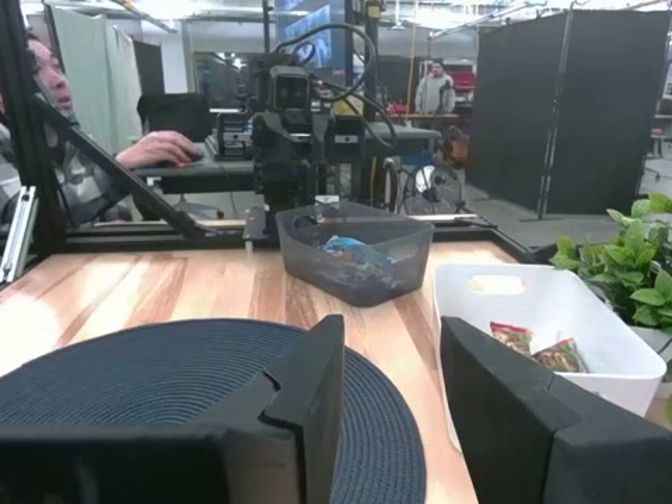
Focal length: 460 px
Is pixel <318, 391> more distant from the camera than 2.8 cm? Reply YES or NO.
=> YES.
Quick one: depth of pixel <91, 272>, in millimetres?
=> 646 mm or so.
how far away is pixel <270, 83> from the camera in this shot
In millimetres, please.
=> Estimated at 576 mm.
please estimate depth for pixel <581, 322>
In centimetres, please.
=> It's roughly 39.9 cm from the lens.
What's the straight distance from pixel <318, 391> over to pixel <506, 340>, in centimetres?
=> The distance is about 39.9 cm.
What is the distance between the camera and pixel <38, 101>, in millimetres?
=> It's 640 mm away.
